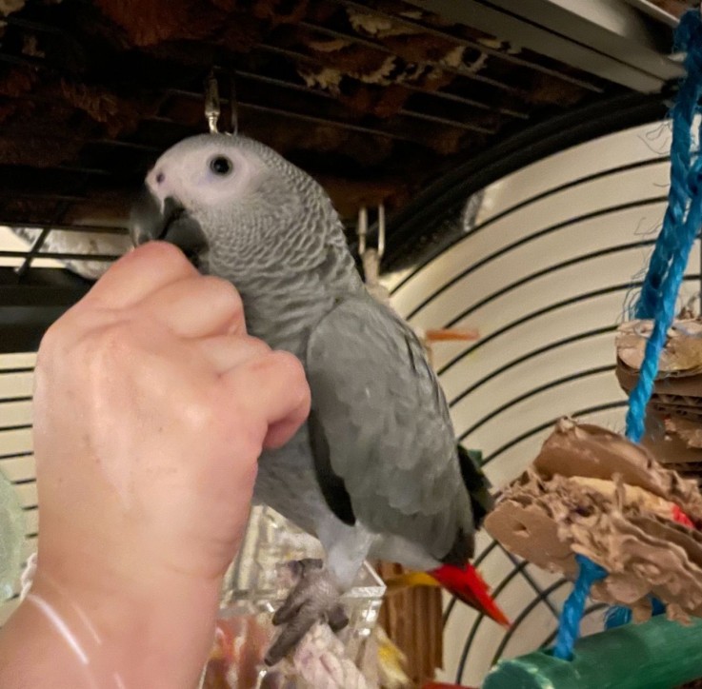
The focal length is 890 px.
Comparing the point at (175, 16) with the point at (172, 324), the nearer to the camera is the point at (172, 324).
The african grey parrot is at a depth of 17.9 inches.
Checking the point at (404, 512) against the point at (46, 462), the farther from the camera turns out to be the point at (404, 512).
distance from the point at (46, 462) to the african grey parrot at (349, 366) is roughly 6.2 inches
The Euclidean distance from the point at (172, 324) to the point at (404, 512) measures 7.6 inches.
